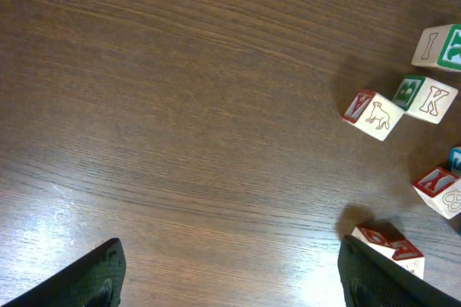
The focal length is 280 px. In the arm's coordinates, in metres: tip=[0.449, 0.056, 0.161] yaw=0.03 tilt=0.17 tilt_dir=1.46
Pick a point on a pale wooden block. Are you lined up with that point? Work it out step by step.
Pale wooden block: at (372, 114)
Spot straight below the gripper: (229, 138)
Gap right in the image ≈ 0.115 m
Gap up in the image ≈ 0.027 m
Image right, in the arm's axes = (cos(yaw), sin(yaw)) = (cos(0.03), sin(0.03)) = (1.000, 0.030)
Image up, in the arm's axes = (-sin(yaw), cos(yaw)) = (-0.030, 1.000)
Move = gap right × image right + gap up × image up = 0.115 × (1.000, 0.030) + 0.027 × (-0.030, 1.000) = (0.114, 0.030) m
Goal = tip + move = (0.449, 0.056) + (0.114, 0.030) = (0.563, 0.086) m
Distance to move = √(0.114² + 0.030²) = 0.118 m
Lined up (within 0.02 m)? 0.118 ≥ 0.02, so no
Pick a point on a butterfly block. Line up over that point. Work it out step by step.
Butterfly block: at (444, 192)
Spot straight below the gripper: (229, 138)
Gap right in the image ≈ 0.192 m
Gap up in the image ≈ -0.043 m
Image right, in the arm's axes = (cos(yaw), sin(yaw)) = (cos(0.03), sin(0.03)) = (1.000, 0.030)
Image up, in the arm's axes = (-sin(yaw), cos(yaw)) = (-0.030, 1.000)
Move = gap right × image right + gap up × image up = 0.192 × (1.000, 0.030) + (-0.043) × (-0.030, 1.000) = (0.193, -0.037) m
Goal = tip + move = (0.449, 0.056) + (0.193, -0.037) = (0.642, 0.019) m
Distance to move = √(0.193² + (-0.037)²) = 0.197 m
Already lined up (within 0.02 m)? 0.197 ≥ 0.02, so no
